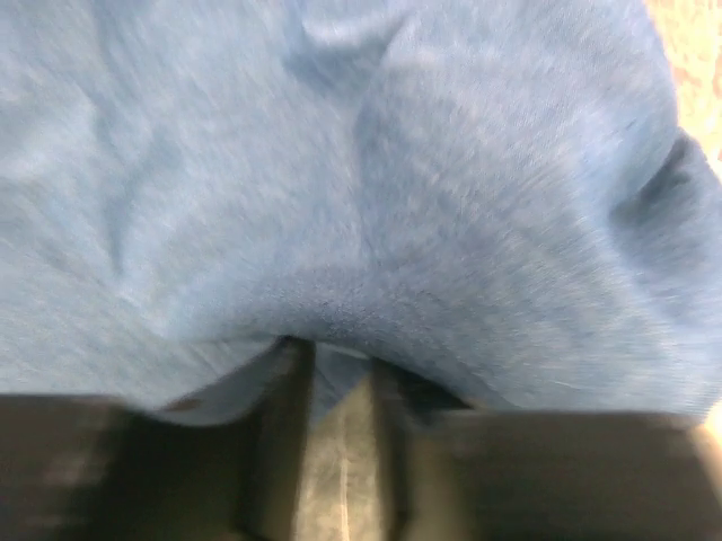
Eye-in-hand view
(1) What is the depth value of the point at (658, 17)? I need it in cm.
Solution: 37.4 cm
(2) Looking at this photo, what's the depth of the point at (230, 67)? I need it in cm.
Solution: 21.3 cm
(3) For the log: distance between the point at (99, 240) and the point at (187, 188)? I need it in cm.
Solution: 4.4 cm
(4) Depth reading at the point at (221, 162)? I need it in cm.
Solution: 20.6 cm
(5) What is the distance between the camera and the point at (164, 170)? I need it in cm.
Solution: 20.2 cm
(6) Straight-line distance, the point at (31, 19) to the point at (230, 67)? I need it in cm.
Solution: 8.1 cm
